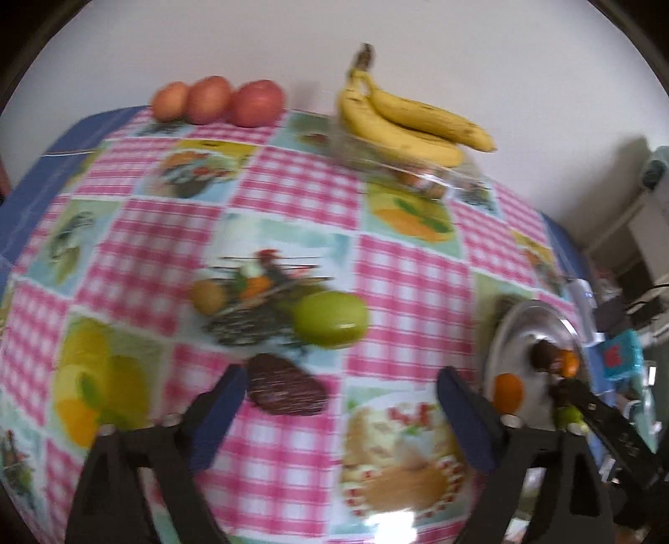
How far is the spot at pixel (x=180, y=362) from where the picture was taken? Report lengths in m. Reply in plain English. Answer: The distance from the camera to the spot at pixel (x=180, y=362) is 0.149m.
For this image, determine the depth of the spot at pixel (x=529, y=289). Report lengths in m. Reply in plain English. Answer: In this image, the depth of the spot at pixel (x=529, y=289) is roughly 0.259m.
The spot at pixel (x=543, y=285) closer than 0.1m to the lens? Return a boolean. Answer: false
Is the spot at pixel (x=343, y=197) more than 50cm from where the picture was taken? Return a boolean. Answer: false
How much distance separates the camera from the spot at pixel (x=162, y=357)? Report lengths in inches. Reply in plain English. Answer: From where the picture was taken, the spot at pixel (x=162, y=357) is about 5.8in away.
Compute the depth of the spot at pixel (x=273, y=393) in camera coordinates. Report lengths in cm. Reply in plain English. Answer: The spot at pixel (x=273, y=393) lies at roughly 13.3cm from the camera.
